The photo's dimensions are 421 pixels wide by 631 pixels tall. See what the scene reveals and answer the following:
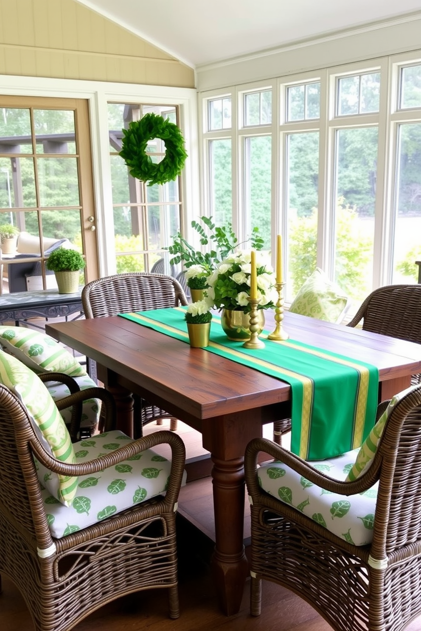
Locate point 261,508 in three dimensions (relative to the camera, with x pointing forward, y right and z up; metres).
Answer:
(2.05, 0.16, -0.62)

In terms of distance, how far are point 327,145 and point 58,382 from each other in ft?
8.99

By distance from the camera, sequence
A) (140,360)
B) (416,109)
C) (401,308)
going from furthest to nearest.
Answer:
(416,109) → (401,308) → (140,360)

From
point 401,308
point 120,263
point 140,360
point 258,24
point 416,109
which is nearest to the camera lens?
point 140,360

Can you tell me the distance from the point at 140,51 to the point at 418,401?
486 centimetres

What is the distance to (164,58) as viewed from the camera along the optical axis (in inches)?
223

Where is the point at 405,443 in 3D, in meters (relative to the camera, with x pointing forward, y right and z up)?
(1.58, 0.49, -0.32)

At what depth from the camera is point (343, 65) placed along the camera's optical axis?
4418 mm

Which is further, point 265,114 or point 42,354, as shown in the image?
point 265,114

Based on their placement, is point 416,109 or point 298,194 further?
point 298,194

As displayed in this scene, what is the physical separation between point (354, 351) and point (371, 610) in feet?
3.25

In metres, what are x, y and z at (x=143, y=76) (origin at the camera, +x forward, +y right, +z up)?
(5.59, -0.59, 2.10)

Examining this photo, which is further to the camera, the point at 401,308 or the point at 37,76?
the point at 37,76

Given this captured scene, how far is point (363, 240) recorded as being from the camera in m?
4.54

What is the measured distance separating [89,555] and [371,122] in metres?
3.44

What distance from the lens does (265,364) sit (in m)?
2.28

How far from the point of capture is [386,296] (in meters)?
3.19

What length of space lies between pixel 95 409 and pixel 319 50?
3151 mm

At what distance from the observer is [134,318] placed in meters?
3.19

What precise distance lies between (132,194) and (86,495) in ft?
13.7

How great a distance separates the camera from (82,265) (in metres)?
4.49

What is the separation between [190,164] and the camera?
6.07 metres

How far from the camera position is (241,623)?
2.15 metres
